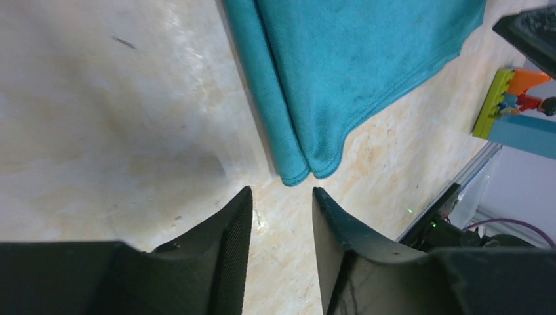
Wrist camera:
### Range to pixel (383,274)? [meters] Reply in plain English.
Pixel (383,274) appears at a camera distance of 0.045 m.

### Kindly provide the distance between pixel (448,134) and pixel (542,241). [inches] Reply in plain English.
The real-world distance between pixel (448,134) and pixel (542,241) is approximately 19.1 in.

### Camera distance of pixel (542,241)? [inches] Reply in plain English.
The estimated depth of pixel (542,241) from the camera is 24.1 in.

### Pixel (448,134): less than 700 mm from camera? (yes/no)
Yes.

